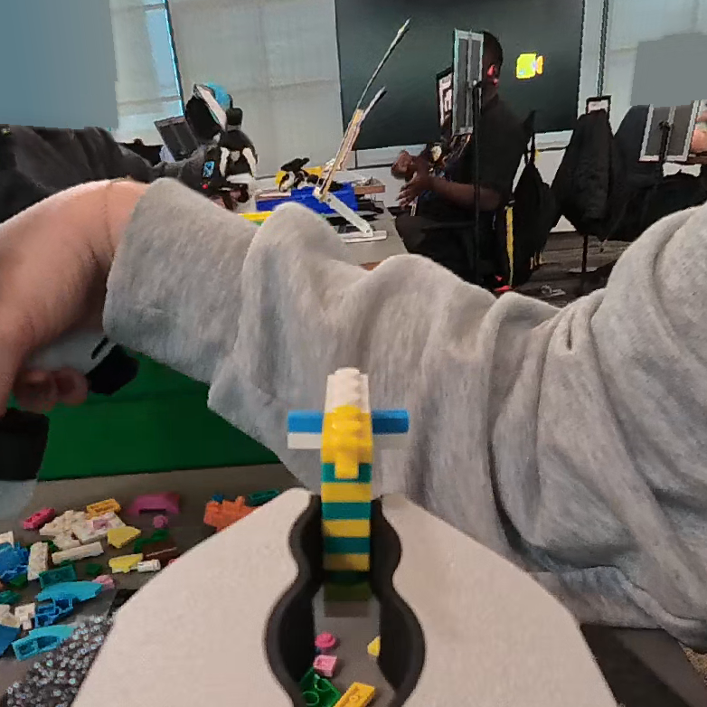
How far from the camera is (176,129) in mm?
2562

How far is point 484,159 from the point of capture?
3.000 meters

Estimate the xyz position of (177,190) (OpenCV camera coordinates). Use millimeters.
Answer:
(-71, -60, 320)

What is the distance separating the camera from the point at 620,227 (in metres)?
4.373

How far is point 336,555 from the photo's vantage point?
118 mm

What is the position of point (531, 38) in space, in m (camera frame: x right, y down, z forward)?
(1.177, -1.973, 5.670)

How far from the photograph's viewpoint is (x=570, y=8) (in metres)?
5.626

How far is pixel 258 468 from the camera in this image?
0.452 m

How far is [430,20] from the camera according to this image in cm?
567.0

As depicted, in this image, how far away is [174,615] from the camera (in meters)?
0.090

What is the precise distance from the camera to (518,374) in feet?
0.930
